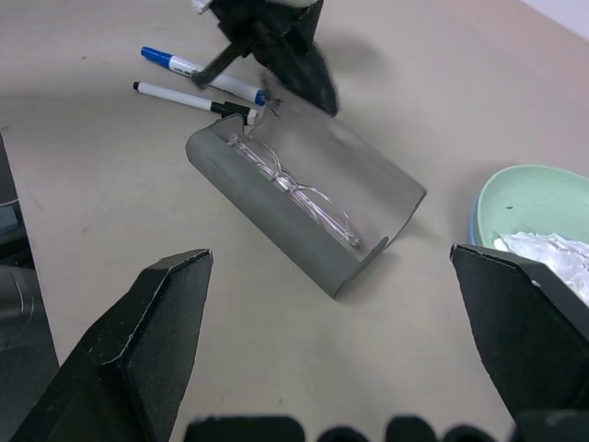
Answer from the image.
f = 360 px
distance from camera to the spot at pixel (78, 308) (centimetres): 20.3
distance from camera to the light blue plate at (476, 225) (centimetres): 25.2
distance from camera to the spot at pixel (327, 290) (centimetres): 22.7
distance from camera to the spot at pixel (474, 279) (centimetres): 9.1
distance from camera to the spot at pixel (42, 157) (centimetres): 25.5
distance from camera to the spot at pixel (280, 380) (centimetres): 19.6
the spot at pixel (515, 240) depth value (centimetres): 26.7
